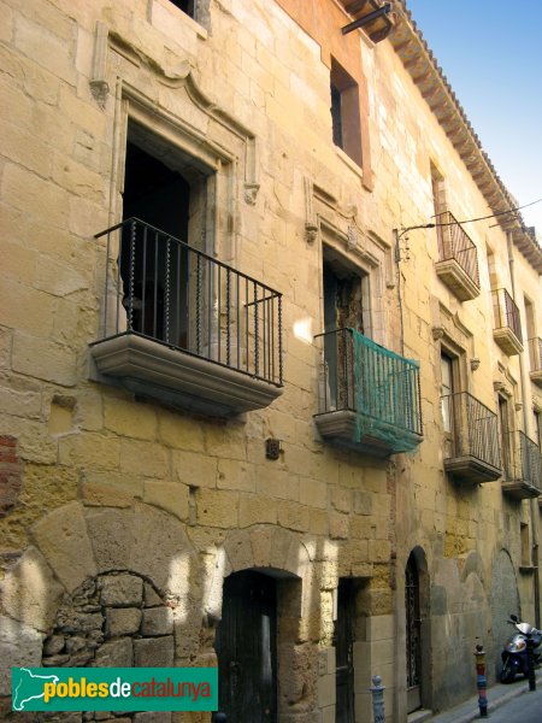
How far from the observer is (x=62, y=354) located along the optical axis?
5.20 metres

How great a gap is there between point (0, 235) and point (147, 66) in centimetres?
231

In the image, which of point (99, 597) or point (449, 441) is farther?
point (449, 441)

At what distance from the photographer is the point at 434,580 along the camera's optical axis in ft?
33.5

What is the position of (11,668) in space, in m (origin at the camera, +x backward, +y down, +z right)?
(-4.46, 1.74, -1.47)

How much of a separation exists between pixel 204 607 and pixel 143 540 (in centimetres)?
84

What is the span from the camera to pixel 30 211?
5172 millimetres

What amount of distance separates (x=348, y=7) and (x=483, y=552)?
26.7ft

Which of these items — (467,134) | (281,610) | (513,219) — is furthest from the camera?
(513,219)

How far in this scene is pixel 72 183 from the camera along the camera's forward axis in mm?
5539

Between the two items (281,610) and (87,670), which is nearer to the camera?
(87,670)

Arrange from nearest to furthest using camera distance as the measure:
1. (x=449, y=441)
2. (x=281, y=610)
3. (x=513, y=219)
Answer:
(x=281, y=610)
(x=449, y=441)
(x=513, y=219)

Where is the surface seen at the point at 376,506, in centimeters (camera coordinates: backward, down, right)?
(-869, 160, 116)

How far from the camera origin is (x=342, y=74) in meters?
10.1

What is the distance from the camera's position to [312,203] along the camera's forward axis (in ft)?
27.6

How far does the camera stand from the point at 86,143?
570 centimetres

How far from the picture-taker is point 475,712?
9758 millimetres

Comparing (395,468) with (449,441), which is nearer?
(395,468)

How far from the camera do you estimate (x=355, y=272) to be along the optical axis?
963 centimetres

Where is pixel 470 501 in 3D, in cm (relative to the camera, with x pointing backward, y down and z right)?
(-1202, 214, 304)

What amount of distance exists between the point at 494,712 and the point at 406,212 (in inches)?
262

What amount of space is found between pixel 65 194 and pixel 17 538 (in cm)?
234

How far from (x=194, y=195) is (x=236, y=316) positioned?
1.30 meters
